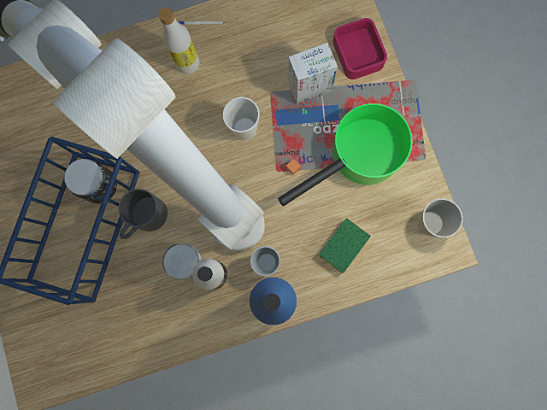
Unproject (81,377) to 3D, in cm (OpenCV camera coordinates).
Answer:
(-43.8, 39.5, 115.1)

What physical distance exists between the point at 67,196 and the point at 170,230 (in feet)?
0.871

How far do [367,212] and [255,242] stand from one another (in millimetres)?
274

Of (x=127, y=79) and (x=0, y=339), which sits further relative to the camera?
(x=0, y=339)

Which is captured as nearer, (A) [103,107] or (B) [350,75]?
(A) [103,107]

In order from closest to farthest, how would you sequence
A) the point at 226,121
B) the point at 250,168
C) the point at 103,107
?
the point at 103,107
the point at 226,121
the point at 250,168

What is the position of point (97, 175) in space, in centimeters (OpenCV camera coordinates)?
(-39.0, -6.5, 111.6)

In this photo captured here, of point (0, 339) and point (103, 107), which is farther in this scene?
point (0, 339)

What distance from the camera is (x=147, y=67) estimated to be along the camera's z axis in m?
0.549

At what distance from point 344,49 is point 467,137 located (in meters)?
0.818

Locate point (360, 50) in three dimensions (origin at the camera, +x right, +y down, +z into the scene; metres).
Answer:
(0.215, -0.383, 1.252)

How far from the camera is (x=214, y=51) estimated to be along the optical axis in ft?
4.155

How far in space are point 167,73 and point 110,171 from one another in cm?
28.1

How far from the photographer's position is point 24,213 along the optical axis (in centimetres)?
107.3

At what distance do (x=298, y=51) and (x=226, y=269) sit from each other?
22.30 inches

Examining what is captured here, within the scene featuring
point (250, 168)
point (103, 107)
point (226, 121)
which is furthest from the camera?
point (250, 168)

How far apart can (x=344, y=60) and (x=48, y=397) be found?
3.417 ft

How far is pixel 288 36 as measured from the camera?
126.7 centimetres

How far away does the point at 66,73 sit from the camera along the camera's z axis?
624 millimetres

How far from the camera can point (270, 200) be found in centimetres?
120.3

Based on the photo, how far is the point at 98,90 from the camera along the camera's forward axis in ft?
1.774

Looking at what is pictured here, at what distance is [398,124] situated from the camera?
1162mm

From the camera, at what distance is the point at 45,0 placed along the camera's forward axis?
1.992m
